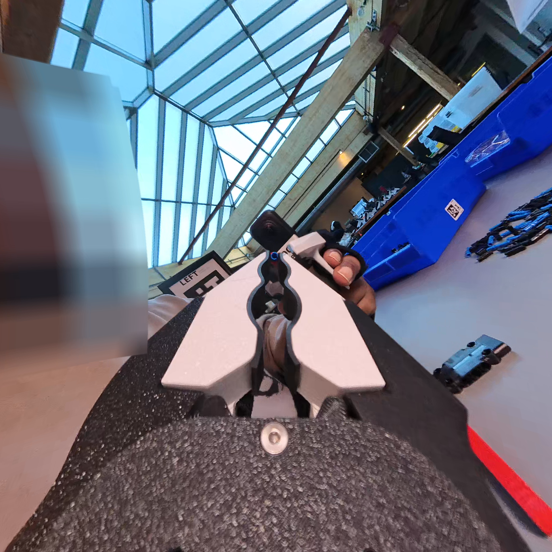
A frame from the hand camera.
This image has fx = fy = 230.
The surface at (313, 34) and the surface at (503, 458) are 23.6 feet apart.
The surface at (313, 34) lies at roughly 16.3 feet from the camera.
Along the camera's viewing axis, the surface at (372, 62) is 13.8 feet out.
